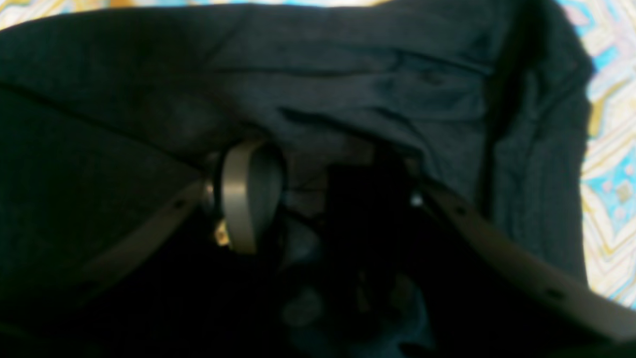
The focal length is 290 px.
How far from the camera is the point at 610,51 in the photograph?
0.123m

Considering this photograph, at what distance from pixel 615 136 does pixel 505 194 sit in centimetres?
6.4

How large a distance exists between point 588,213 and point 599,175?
0.055 feet

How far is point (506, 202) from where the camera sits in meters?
0.106

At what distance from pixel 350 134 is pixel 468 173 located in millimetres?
45

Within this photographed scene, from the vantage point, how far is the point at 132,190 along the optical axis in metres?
0.108

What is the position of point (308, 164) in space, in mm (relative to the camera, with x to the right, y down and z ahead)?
(-4, -5, 105)

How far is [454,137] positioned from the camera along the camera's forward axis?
108 mm

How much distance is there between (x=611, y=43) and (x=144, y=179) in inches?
7.73

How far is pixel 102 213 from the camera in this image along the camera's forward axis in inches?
4.22

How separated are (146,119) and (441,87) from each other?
0.361ft

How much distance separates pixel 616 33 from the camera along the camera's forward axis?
0.402 feet

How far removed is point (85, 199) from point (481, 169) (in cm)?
14.5

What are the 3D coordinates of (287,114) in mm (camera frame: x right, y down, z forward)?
(-11, -23, 108)

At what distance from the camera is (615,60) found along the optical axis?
12.3 centimetres

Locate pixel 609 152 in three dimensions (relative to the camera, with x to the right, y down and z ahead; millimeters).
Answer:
(123, -11, 123)

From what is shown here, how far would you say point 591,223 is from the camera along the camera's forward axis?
12.2cm

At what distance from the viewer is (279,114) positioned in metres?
0.108
